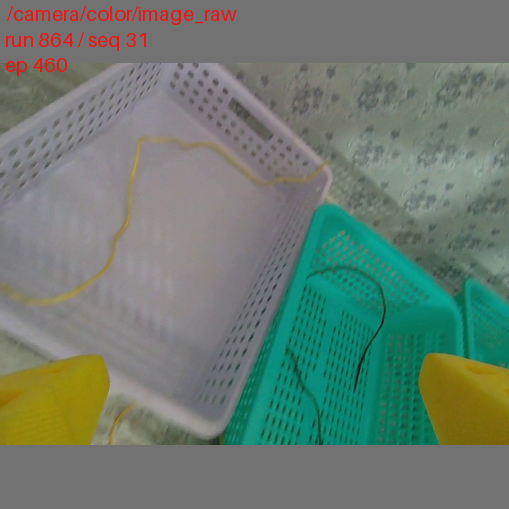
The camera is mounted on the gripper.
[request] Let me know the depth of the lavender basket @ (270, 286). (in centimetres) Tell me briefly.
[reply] 32.8 cm or so.
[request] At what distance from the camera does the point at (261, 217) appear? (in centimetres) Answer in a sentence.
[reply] The point at (261, 217) sits about 42.5 cm away.
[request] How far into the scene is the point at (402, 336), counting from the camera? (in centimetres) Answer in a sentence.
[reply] That's 44.5 cm.
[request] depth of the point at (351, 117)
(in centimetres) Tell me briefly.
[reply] Estimated at 40.9 cm.
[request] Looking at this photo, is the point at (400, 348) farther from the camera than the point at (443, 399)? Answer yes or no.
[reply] Yes
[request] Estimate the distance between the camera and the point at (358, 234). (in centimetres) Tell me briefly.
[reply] Roughly 36.7 cm from the viewpoint.
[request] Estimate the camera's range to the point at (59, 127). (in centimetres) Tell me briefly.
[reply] Roughly 26.1 cm.
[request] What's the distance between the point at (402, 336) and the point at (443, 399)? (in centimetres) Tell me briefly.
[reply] About 40.3 cm apart.
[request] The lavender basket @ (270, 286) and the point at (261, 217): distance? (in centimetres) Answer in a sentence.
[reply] They're about 12.8 cm apart.
